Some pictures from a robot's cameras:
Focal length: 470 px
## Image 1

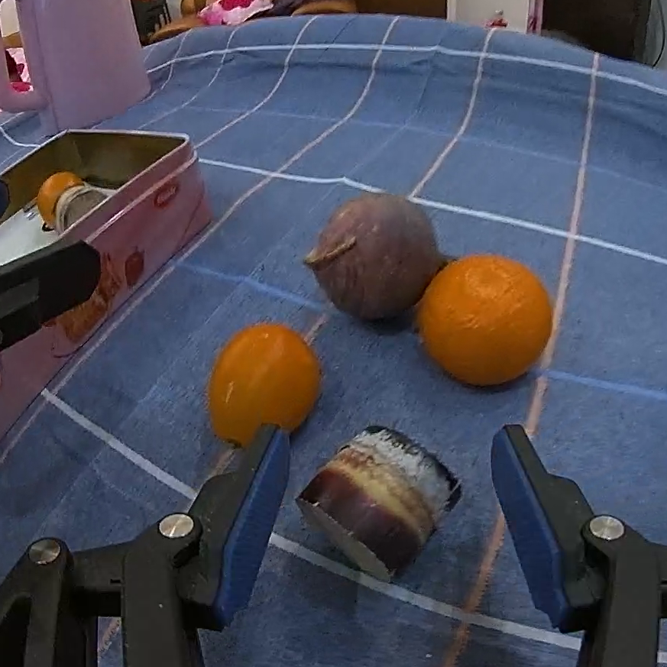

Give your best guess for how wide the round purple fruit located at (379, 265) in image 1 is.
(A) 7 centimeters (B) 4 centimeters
B
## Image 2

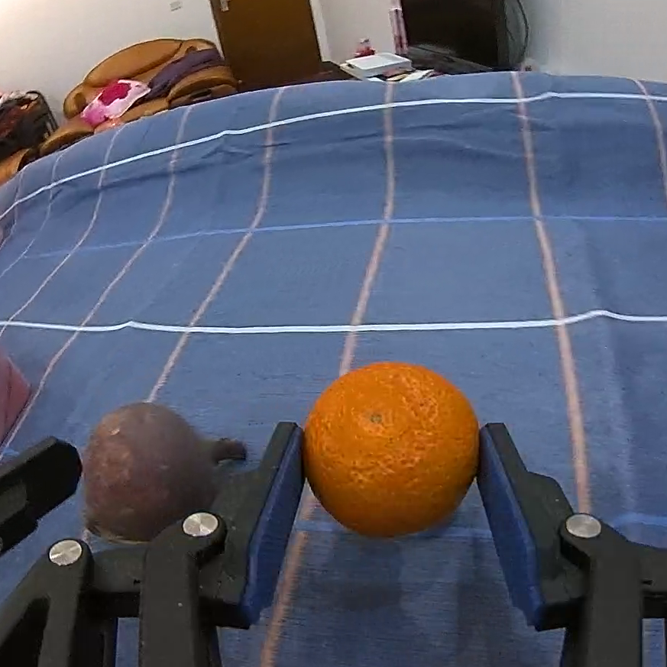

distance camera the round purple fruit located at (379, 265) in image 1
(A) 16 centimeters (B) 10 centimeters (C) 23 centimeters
A
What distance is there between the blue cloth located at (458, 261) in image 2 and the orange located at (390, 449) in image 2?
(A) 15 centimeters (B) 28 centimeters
A
